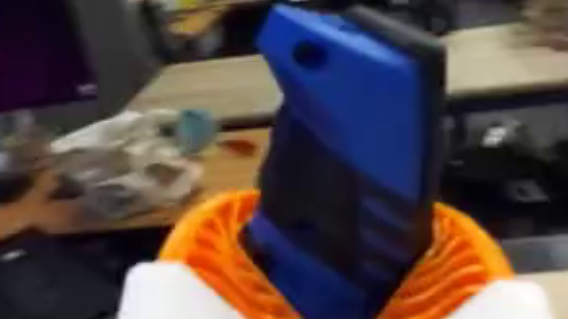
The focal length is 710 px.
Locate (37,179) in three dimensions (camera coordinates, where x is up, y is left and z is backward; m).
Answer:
(-0.049, 0.596, -1.769)

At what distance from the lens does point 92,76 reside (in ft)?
5.89

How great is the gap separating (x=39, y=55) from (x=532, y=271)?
1.27 m

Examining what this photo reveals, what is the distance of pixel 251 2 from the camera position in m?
4.06

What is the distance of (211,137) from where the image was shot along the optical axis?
70.64 inches

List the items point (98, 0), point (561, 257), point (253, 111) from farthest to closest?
point (98, 0), point (253, 111), point (561, 257)

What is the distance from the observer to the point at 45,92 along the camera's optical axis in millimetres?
1813

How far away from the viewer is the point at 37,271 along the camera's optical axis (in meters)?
1.08

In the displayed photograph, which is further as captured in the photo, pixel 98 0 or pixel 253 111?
pixel 98 0

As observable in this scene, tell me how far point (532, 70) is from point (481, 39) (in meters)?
0.47

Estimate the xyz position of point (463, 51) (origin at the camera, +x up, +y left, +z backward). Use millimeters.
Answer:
(375, -624, -2429)

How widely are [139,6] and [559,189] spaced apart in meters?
1.79

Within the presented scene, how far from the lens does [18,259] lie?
112.1 cm

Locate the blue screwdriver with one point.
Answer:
(345,146)

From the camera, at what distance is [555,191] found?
2315 mm

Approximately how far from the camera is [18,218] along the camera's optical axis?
1570 millimetres

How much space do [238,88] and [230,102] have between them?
149mm
